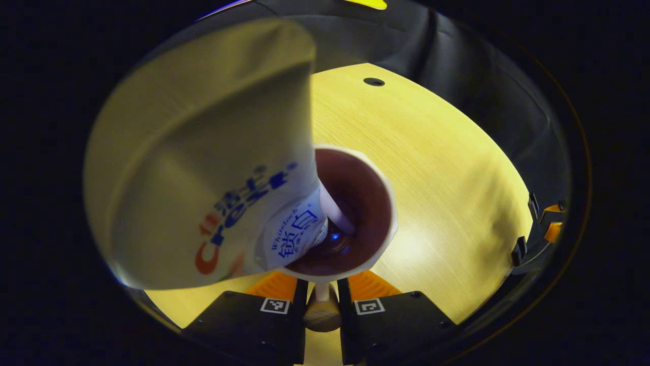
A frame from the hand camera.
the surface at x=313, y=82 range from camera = 30.8 cm
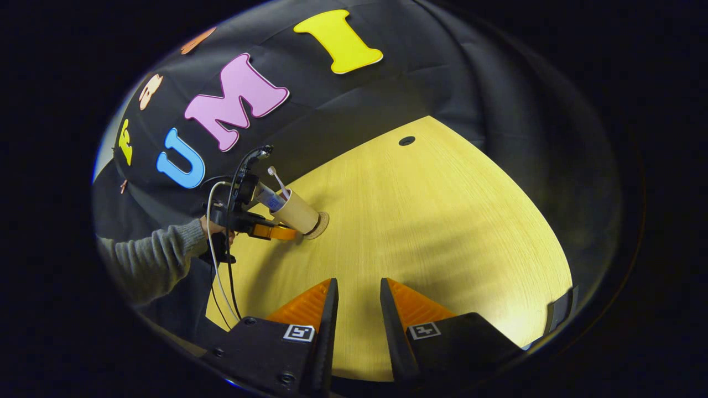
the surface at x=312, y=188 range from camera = 61.0 cm
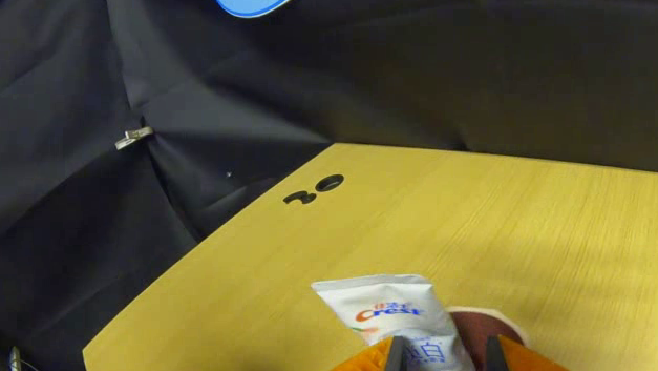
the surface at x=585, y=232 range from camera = 26.2 cm
